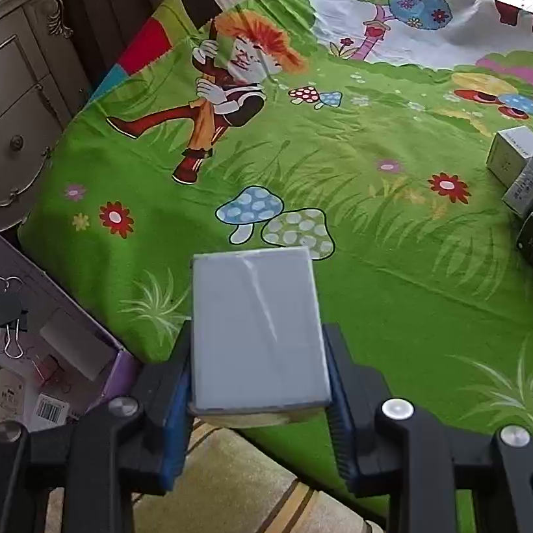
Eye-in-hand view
What's the distance from my viewpoint to the grey box? [mm] Roughly is fine. Answer: Measured from the camera, the grey box is 97 mm away.
Let me check the distance from the counter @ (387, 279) to the grey box @ (258, 329). [mm] Roughly is fine. Answer: distance from the counter to the grey box is roughly 197 mm
need width of the grey box
[mm] Roughly is fine. Answer: To fit around the grey box, the fingers should spread 32 mm.
Could you estimate how far the counter is from the camera? [mm] Roughly is fine. Answer: From the lens, the counter is about 272 mm away.
